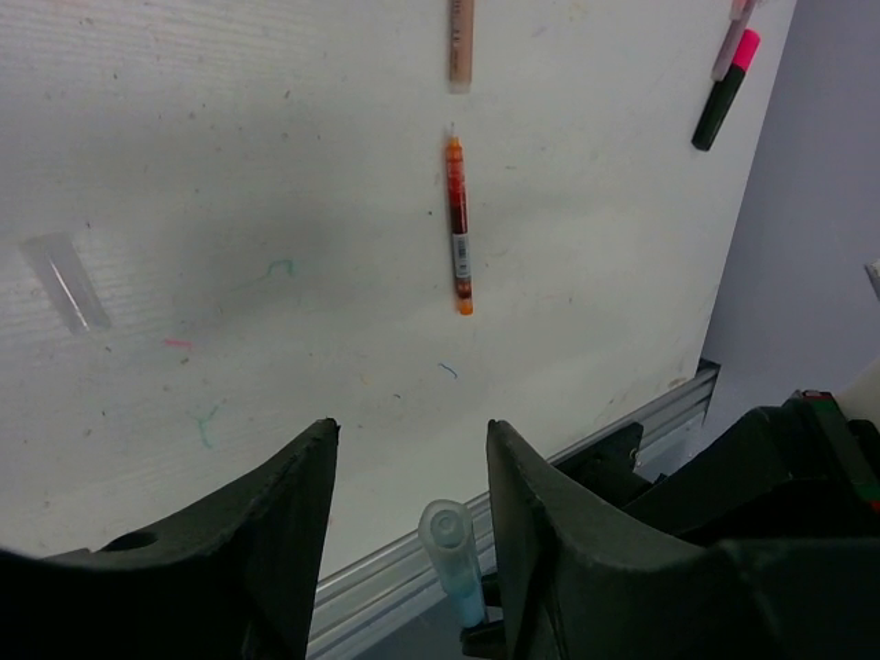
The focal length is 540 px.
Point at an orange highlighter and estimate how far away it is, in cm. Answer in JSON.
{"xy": [454, 147], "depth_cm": 31.1}
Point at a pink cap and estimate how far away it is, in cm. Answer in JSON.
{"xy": [750, 41], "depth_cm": 47.6}
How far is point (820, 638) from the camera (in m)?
0.030
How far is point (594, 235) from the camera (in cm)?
44.6
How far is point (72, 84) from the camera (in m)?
0.194
